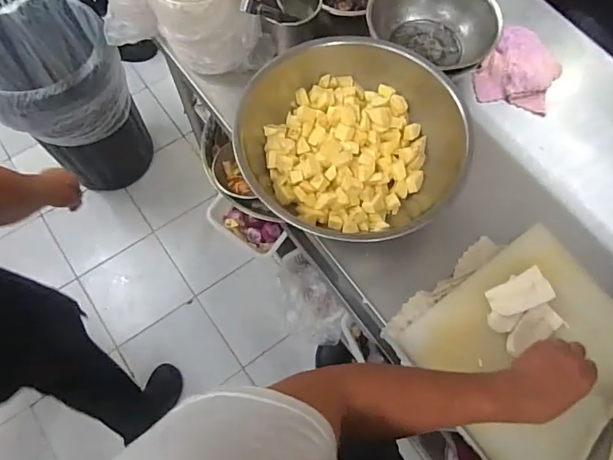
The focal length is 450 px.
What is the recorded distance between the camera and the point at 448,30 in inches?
34.00

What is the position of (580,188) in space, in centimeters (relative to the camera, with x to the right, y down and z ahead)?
(48.7, -7.3, 78.9)

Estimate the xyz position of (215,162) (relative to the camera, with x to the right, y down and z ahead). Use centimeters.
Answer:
(-20.2, -14.8, 101.1)

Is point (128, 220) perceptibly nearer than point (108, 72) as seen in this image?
No

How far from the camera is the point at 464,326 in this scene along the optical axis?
0.643m

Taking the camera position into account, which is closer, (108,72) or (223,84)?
(223,84)

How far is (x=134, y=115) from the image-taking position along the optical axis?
62.98 inches

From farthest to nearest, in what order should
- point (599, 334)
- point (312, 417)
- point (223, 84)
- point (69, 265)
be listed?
point (69, 265) → point (223, 84) → point (599, 334) → point (312, 417)

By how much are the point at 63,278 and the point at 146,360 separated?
427 mm

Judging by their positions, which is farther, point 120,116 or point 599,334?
point 120,116

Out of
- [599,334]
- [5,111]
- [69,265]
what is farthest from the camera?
[69,265]

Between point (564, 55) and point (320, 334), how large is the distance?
88.1cm

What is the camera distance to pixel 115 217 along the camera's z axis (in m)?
1.698

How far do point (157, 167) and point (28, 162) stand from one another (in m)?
0.590

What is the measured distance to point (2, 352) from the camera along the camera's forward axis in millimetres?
854

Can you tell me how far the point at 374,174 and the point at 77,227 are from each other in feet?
4.469

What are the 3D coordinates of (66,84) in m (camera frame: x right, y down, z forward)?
(-0.649, -0.394, 1.246)

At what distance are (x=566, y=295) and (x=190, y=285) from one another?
128.5cm

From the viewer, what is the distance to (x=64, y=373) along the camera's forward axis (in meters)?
1.012

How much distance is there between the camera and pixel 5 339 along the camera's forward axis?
85.5 cm

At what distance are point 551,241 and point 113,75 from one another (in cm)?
126.0

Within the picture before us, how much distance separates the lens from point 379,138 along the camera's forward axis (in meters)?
0.723

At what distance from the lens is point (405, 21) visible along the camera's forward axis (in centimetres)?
85.1
